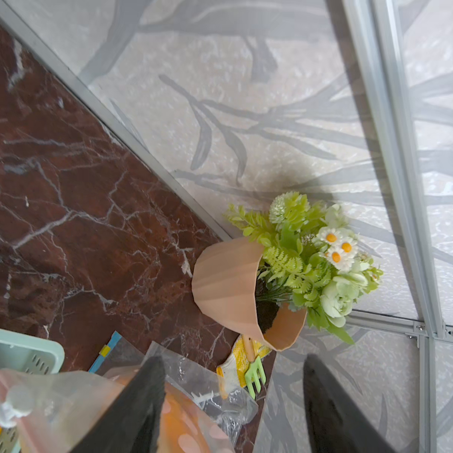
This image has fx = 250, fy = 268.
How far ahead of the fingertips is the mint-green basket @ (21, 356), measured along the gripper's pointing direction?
15 centimeters

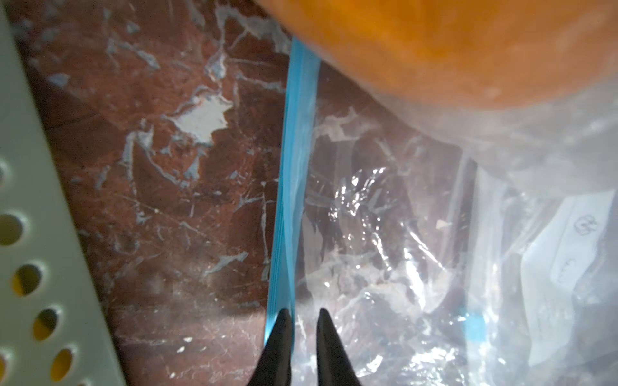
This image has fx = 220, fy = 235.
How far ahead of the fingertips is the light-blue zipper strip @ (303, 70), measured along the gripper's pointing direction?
3 centimeters

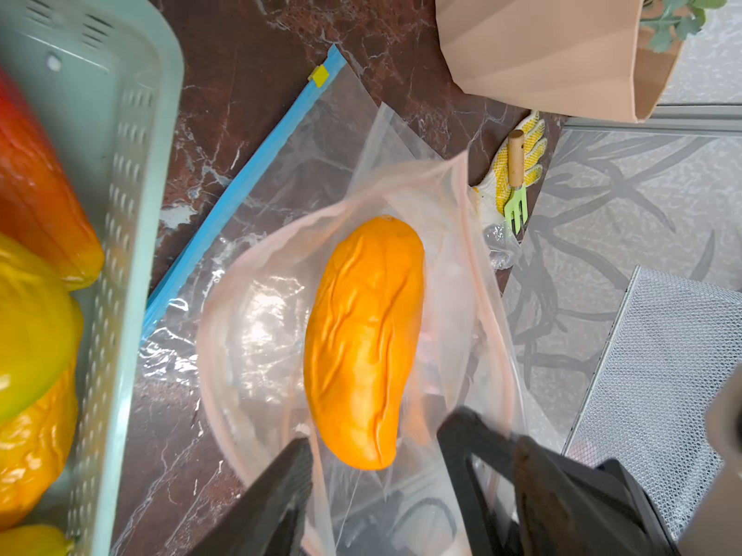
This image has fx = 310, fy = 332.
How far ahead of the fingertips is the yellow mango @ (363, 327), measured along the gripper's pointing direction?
7 centimeters

